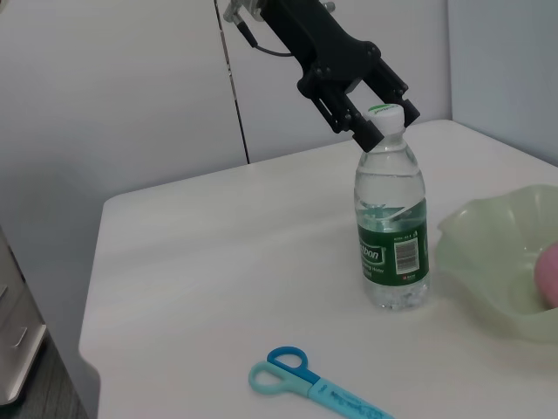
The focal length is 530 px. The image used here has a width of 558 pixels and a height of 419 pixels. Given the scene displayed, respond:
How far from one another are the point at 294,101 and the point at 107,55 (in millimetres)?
291

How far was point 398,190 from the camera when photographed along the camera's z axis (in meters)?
0.428

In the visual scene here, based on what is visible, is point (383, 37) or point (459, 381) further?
point (383, 37)

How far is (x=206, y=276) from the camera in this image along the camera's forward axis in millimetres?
577

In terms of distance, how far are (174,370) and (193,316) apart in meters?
0.073

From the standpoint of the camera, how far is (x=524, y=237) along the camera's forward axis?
0.509 meters

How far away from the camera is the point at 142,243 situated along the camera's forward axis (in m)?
0.674

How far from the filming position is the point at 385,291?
1.526 feet

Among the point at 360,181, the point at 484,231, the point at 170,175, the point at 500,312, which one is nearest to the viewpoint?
the point at 500,312

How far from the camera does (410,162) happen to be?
0.429 metres

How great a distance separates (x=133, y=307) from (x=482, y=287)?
33.9 cm

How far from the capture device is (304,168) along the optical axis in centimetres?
81.9

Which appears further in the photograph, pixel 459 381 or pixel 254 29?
pixel 254 29

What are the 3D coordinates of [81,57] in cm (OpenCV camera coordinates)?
(-28.7, -21.7, 75.3)

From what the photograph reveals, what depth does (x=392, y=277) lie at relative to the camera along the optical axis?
1.494ft

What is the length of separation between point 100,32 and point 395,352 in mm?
595

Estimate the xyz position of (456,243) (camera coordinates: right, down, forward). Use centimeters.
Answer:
(15.6, 2.9, 48.1)

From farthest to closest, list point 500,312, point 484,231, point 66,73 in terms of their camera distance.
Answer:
point 66,73
point 484,231
point 500,312

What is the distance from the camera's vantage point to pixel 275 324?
1.587ft

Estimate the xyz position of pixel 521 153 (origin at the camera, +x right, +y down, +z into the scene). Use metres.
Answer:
(0.329, -0.080, 0.739)

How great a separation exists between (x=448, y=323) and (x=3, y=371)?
1471mm

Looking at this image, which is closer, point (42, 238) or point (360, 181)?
point (360, 181)

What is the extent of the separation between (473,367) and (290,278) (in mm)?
206
